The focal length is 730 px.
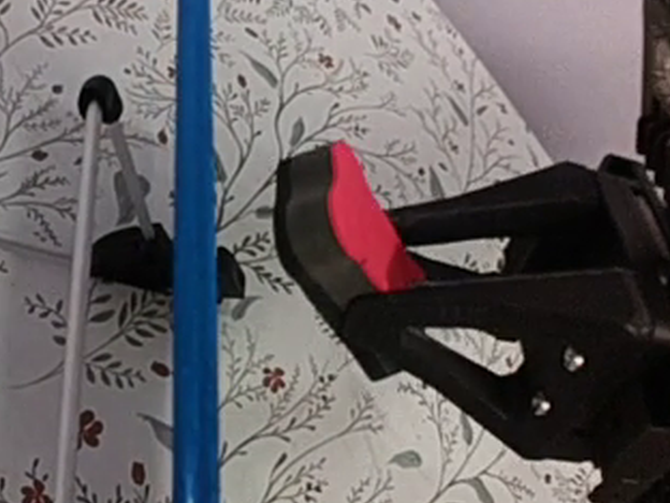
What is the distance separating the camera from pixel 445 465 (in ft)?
1.335

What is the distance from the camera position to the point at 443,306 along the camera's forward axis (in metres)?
0.194

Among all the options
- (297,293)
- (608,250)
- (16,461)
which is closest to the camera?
(608,250)

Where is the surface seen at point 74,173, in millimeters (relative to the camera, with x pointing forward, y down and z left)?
(328, -38, 121)

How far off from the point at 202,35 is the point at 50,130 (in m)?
0.243

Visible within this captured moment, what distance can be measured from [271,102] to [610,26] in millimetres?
392

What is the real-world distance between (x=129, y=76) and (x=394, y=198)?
191mm

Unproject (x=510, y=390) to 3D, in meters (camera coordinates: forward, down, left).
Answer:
(0.213, 0.040, -0.053)

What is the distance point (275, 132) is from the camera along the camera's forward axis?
1.435ft

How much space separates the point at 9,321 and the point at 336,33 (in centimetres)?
35.0

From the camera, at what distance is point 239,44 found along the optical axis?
454 mm

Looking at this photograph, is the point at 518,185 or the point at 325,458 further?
the point at 325,458

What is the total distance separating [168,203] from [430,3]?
1.395ft

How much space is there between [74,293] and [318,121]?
235 millimetres

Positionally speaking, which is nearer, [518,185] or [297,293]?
[518,185]

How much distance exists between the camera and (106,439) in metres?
0.280

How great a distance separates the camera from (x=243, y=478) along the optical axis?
0.316m

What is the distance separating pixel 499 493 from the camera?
1.407 feet

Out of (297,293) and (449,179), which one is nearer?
(297,293)

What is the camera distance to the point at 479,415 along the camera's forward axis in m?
0.214

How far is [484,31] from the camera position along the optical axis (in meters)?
0.721

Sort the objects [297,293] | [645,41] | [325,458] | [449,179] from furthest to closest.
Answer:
[449,179]
[297,293]
[325,458]
[645,41]

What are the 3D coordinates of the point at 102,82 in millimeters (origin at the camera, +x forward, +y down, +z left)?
(348, -86, 114)
